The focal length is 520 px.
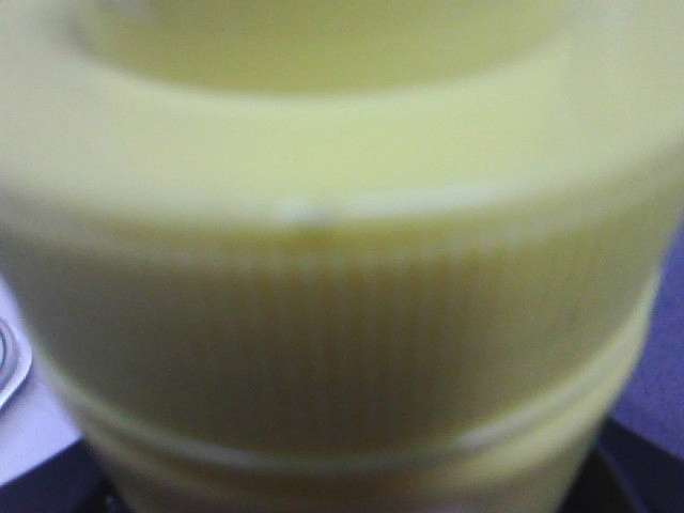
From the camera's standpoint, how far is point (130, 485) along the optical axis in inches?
2.65

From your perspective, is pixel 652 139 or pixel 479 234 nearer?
pixel 479 234

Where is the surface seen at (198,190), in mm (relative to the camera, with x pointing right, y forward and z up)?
(-45, 170, 17)

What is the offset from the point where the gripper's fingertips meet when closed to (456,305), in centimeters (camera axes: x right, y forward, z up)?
(3.3, 4.4, 1.3)

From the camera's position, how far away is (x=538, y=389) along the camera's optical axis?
0.559 feet

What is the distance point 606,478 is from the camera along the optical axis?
6.4cm

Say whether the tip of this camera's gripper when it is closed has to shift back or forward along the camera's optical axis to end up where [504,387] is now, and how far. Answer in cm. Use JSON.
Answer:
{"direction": "forward", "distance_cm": 4.1}

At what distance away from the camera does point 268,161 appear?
0.773 feet

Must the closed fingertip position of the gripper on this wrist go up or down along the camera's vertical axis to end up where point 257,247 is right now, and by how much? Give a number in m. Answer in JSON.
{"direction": "up", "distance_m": 0.031}

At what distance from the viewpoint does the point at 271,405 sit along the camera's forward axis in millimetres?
90

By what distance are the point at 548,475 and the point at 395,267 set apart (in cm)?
5.4

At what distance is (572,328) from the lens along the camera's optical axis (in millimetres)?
229

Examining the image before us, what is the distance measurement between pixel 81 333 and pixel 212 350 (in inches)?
1.19

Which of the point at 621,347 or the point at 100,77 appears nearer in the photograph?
the point at 100,77

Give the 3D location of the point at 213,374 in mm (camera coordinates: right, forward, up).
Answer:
(-21, 86, -21)

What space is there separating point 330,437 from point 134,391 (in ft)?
0.109

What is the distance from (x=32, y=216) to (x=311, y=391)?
9.2 cm

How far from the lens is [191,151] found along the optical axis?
235 mm

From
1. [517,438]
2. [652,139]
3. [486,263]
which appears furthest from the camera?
[652,139]

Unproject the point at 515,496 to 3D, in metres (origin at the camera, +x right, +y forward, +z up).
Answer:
(0.021, 0.063, -0.030)

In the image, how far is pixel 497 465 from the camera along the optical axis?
0.070m

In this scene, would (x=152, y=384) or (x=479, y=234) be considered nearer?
(x=152, y=384)

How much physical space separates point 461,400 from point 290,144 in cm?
18.1

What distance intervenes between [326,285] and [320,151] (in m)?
0.153

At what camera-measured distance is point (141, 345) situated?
9.0 centimetres

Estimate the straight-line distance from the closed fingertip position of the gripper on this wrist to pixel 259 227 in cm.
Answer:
6.0

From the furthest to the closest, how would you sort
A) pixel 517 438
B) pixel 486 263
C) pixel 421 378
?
pixel 486 263
pixel 421 378
pixel 517 438
